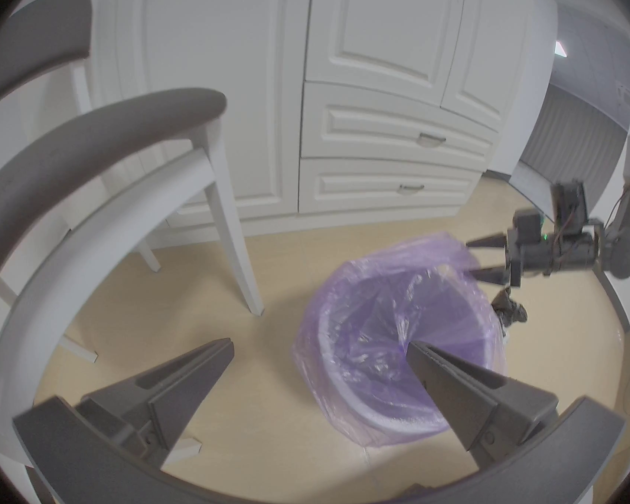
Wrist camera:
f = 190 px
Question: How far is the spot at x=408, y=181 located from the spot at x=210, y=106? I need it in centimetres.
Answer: Looks like 63.7 centimetres.

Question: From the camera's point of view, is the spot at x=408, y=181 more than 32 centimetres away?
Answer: Yes

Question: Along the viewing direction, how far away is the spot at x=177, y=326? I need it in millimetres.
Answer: Looks like 398 millimetres.

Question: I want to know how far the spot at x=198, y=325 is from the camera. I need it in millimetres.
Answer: About 408 millimetres.

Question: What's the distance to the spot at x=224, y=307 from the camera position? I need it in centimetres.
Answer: The spot at x=224, y=307 sits about 44.9 centimetres away.

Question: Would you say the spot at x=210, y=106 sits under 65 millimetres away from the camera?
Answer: No

